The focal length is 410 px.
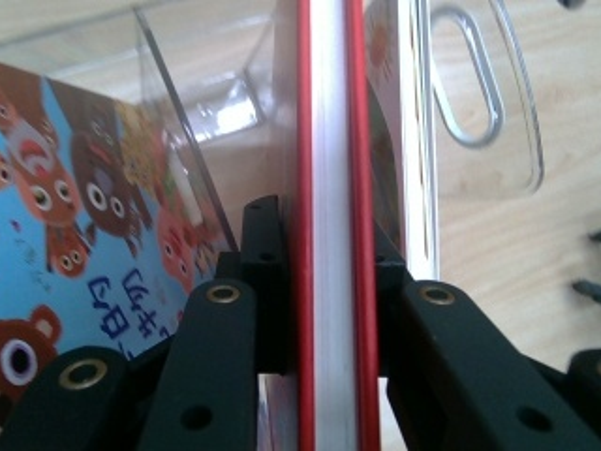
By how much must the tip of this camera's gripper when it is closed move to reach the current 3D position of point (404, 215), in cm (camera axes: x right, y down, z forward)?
(5.1, -0.7, 9.3)

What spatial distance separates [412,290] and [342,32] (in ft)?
0.179

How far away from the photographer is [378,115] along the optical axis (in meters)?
0.229

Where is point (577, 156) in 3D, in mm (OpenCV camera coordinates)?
(274, -68, 431)

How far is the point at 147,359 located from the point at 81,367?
0.012m

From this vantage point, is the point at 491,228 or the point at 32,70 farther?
the point at 491,228

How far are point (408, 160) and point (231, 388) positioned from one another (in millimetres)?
171

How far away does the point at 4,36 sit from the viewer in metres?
0.256

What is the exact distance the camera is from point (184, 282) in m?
0.233

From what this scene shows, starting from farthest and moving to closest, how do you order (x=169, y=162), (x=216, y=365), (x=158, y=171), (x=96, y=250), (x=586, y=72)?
(x=586, y=72) → (x=169, y=162) → (x=158, y=171) → (x=96, y=250) → (x=216, y=365)

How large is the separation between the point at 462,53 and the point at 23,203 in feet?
1.253

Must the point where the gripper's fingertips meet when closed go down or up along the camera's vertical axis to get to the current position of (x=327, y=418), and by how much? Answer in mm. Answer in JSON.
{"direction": "down", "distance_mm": 30}

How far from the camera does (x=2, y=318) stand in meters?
0.098

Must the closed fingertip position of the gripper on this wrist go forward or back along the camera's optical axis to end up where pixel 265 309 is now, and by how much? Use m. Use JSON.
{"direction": "back", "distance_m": 0.027}

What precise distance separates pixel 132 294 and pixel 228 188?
0.495 feet

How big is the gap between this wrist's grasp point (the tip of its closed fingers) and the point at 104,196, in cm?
10.5

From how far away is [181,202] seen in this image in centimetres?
27.5

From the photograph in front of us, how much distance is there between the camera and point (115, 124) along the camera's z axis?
0.685ft

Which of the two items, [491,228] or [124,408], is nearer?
[124,408]

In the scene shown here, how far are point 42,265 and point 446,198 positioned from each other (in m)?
0.332

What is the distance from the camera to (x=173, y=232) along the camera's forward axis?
242mm

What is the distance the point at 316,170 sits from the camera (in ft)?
0.261

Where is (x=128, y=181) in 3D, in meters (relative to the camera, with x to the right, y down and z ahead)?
(-0.088, -0.023, 0.202)

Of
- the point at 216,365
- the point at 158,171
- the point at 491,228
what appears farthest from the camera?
the point at 491,228

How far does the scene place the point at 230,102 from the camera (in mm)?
307

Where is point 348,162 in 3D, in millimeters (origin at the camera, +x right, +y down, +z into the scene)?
(9, -12, 81)

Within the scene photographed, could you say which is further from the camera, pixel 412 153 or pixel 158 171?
pixel 158 171
